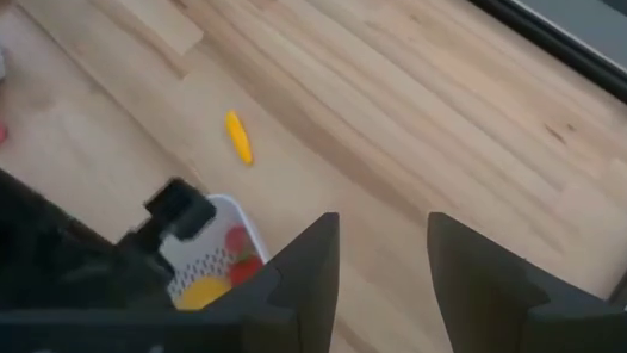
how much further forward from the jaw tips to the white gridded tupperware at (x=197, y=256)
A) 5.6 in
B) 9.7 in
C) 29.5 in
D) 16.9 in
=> B)
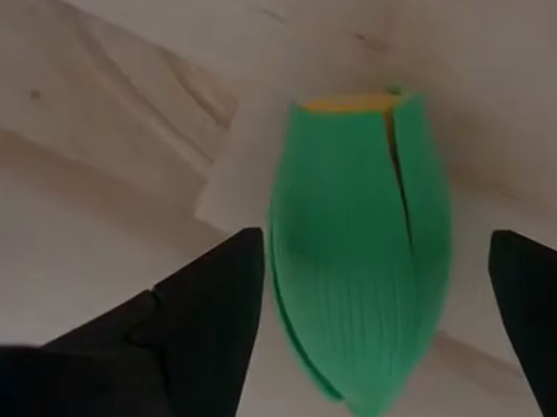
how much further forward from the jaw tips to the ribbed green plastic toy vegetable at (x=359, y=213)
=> 0.4 in
